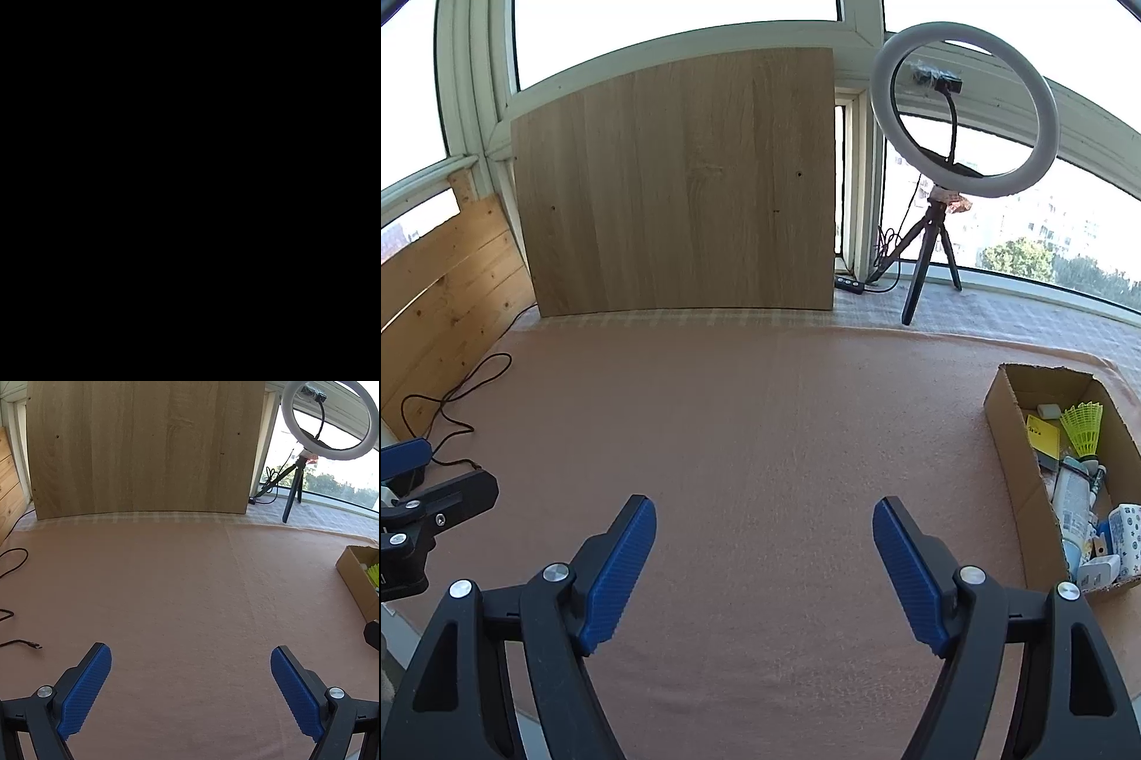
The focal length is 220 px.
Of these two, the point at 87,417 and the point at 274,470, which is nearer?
the point at 87,417

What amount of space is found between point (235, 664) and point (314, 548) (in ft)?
1.241

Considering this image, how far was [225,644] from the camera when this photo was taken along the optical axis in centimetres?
30.4

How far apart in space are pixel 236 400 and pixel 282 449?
0.260 m

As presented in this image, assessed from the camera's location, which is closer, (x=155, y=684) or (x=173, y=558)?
(x=155, y=684)

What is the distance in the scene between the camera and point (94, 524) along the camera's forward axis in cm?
47.5

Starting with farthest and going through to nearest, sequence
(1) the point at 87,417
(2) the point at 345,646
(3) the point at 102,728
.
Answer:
(1) the point at 87,417, (2) the point at 345,646, (3) the point at 102,728

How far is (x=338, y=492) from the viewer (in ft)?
2.355

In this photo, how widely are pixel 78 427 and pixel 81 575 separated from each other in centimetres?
33.3

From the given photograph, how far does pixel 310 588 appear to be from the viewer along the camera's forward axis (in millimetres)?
397

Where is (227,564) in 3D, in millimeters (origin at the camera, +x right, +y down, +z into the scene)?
(72, -12, 420)

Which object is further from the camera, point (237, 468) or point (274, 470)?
point (274, 470)

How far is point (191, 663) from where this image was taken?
11.05 inches

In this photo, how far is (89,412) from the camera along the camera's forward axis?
35.8 cm

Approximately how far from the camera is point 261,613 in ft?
1.139

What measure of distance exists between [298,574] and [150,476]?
0.390 metres

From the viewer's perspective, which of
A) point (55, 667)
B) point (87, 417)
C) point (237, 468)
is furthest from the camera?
point (237, 468)

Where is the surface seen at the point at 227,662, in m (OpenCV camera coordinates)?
(0.053, 0.127, 0.285)

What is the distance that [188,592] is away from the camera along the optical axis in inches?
14.36

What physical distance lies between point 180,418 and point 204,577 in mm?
349

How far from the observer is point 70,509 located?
48.4cm

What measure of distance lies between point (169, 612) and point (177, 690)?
0.121 metres

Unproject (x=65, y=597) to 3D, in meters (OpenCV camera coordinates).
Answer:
(-0.209, 0.043, 0.330)
